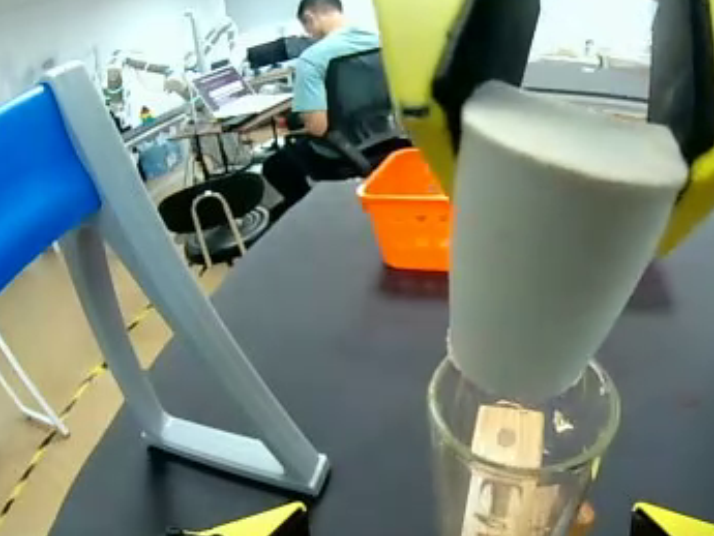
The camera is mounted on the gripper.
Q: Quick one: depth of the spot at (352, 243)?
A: About 20.7 in
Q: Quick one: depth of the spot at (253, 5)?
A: About 202.9 in
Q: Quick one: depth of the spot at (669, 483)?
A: About 7.8 in
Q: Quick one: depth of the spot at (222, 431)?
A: About 11.8 in
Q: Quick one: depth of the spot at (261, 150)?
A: About 116.6 in
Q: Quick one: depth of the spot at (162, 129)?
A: About 106.7 in
